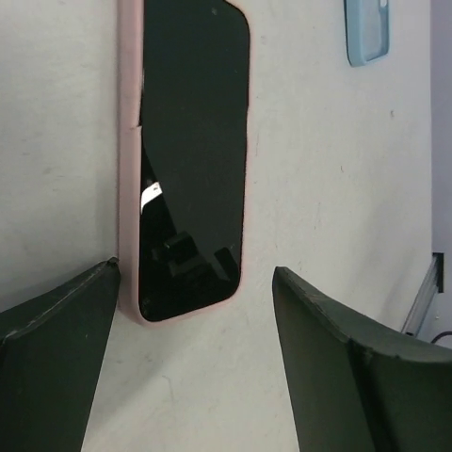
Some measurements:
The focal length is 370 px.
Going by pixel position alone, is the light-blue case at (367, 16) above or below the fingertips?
Above
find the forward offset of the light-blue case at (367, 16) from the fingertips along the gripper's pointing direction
0.267 metres
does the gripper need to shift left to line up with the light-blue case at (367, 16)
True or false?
False
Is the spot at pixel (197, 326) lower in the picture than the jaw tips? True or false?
True
